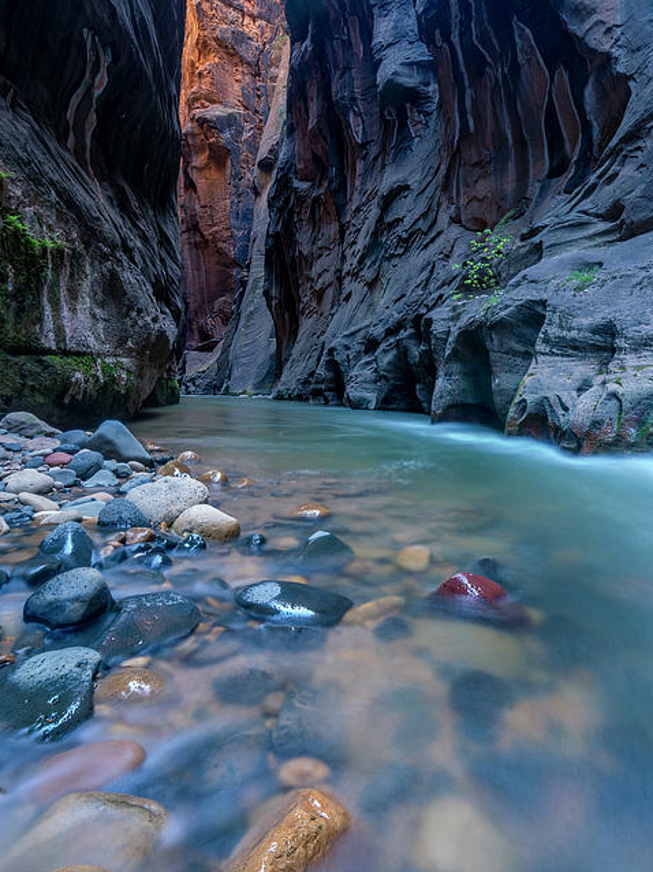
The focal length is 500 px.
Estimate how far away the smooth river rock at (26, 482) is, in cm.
284.4
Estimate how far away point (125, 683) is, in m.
1.263
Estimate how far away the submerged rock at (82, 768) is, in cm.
100.9
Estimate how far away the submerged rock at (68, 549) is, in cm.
195.8
